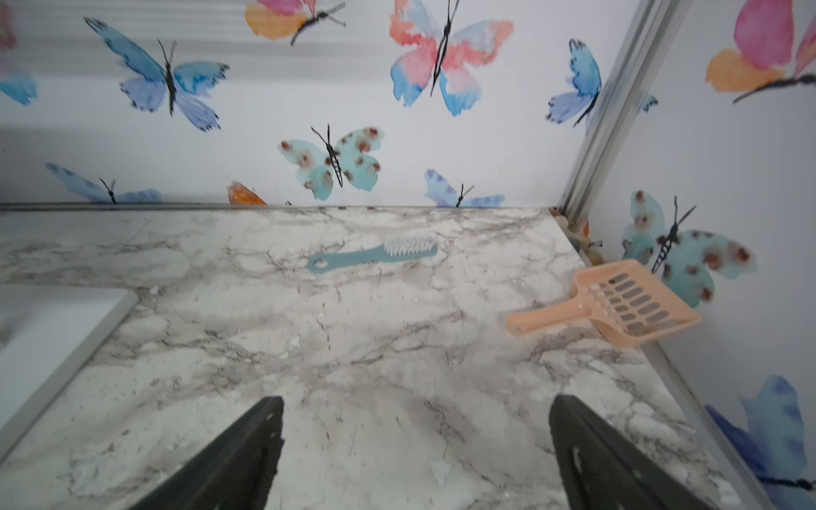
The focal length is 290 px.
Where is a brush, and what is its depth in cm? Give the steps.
Location: (372, 256)
Edges: (307, 263), (437, 243)
Apparent size = sqrt((437 - 307)^2 + (263 - 243)^2) = 132 px
Real size ≈ 16.8 cm
Depth = focal length * real size / apparent size = 290 * 16.8 / 132 = 36.9 cm
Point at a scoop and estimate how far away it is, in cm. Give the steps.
Location: (627, 304)
Edges: (591, 267), (607, 341)
Apparent size = sqrt((607 - 591)^2 + (341 - 267)^2) = 76 px
Real size ≈ 8.0 cm
Depth = focal length * real size / apparent size = 290 * 8.0 / 76 = 30.5 cm
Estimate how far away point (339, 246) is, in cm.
37.8
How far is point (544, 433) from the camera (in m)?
0.227
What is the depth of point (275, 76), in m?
0.360
